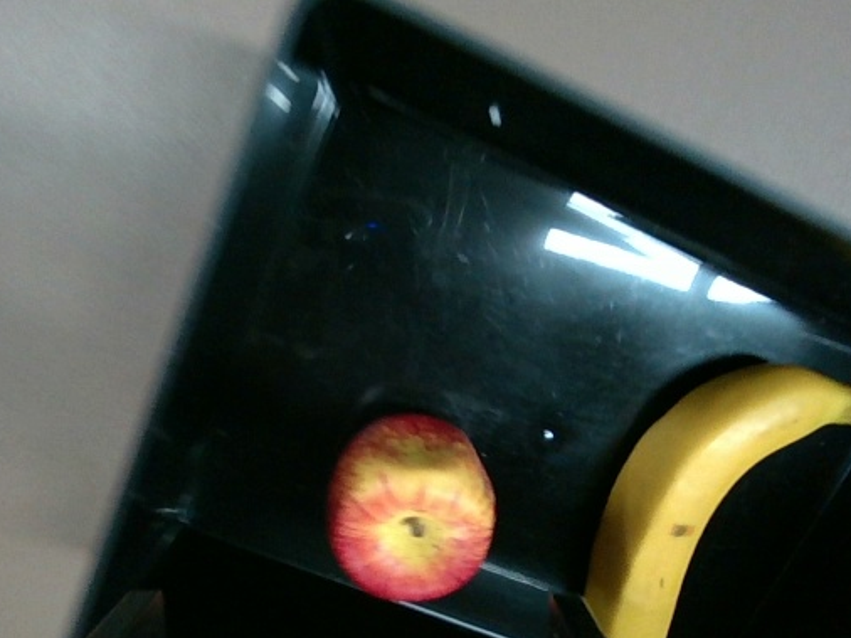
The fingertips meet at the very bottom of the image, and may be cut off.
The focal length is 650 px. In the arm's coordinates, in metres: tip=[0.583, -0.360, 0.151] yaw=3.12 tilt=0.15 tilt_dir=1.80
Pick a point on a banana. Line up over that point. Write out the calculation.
Banana: at (749, 413)
Going straight down, the gripper lands at: (361, 486)
Error right in the image ≈ 0.169 m
Error up in the image ≈ 0.018 m
Image right, in the arm's axes = (cos(yaw), sin(yaw)) = (cos(3.12), sin(3.12)) = (-1.000, 0.022)
Image up, in the arm's axes = (-sin(yaw), cos(yaw)) = (-0.022, -1.000)
Move = error right × image right + error up × image up = 0.169 × (-1.000, 0.022) + 0.018 × (-0.022, -1.000) = (-0.169, -0.014) m
New position = tip + move = (0.583, -0.360) + (-0.169, -0.014) = (0.414, -0.374) m
Length of the move = √((-0.169)² + (-0.014)²) = 0.170 m
Lined up to begin with (within 0.02 m)? 0.170 ≥ 0.02, so no
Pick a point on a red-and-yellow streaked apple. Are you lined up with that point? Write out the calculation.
Red-and-yellow streaked apple: at (412, 505)
Going straight down, the gripper lands at: (361, 486)
Error right in the image ≈ 0.020 m
Error up in the image ≈ -0.007 m
Image right, in the arm's axes = (cos(yaw), sin(yaw)) = (cos(3.12), sin(3.12)) = (-1.000, 0.022)
Image up, in the arm's axes = (-sin(yaw), cos(yaw)) = (-0.022, -1.000)
Move = error right × image right + error up × image up = 0.020 × (-1.000, 0.022) + (-0.007) × (-0.022, -1.000) = (-0.020, 0.007) m
New position = tip + move = (0.583, -0.360) + (-0.020, 0.007) = (0.563, -0.353) m
Length of the move = √((-0.020)² + 0.007²) = 0.021 m
Lined up (within 0.02 m)? 0.021 ≥ 0.02, so no
